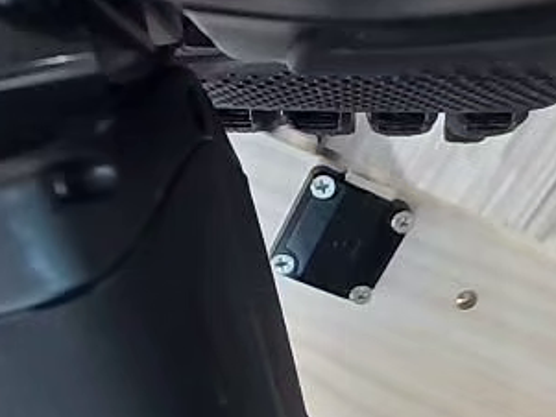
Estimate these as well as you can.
Query: What depth does the camera see the spot at [492, 347] at?
Result: Looks like 23.0 centimetres.
Query: How far off is the spot at [120, 266] from whoever took this picture?
Result: The depth is 4.9 centimetres.
Query: How far apart, point to point, are the spot at [120, 266] and the spot at [492, 347]?
Result: It's about 21.6 centimetres.
Query: Which one is more distant from the lens: the spot at [446, 305] or the spot at [19, 109]?
Result: The spot at [446, 305] is further.
